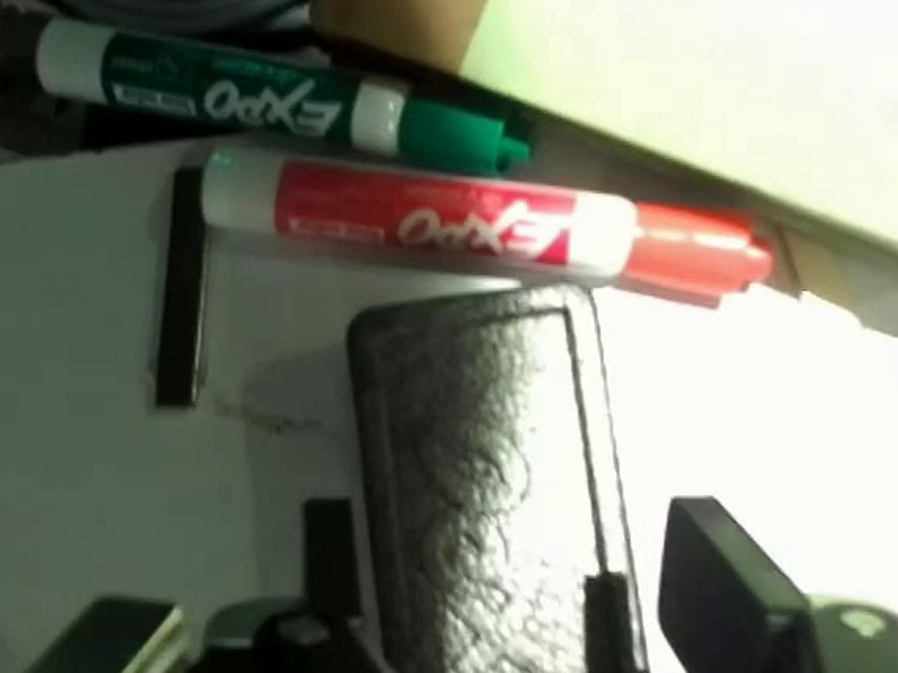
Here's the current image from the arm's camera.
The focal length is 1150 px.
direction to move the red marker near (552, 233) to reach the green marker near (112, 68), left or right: left
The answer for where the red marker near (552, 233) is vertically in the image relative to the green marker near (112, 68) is down.
